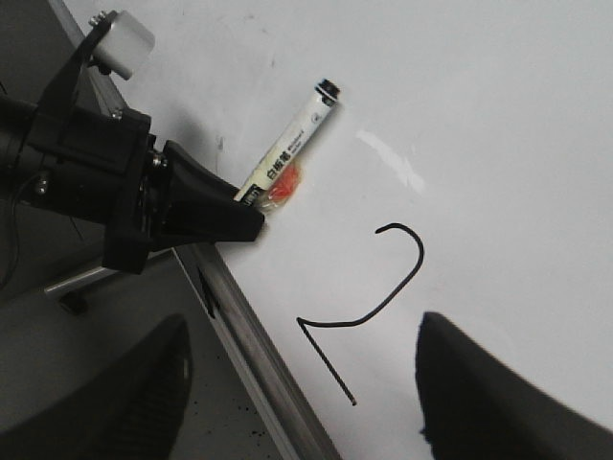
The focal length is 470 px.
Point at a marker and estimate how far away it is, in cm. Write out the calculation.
Position in the image: (311, 115)
Endpoints: (245, 203), (333, 84)
Apparent span = sqrt((333 - 245)^2 + (203 - 84)^2) = 148 px
Actual span: about 9.5 cm
Distance from the camera = focal length * actual span / apparent span = 470 * 9.5 / 148 = 30.2 cm
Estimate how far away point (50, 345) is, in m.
1.252
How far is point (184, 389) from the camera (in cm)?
10.3
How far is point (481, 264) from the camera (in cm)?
23.4
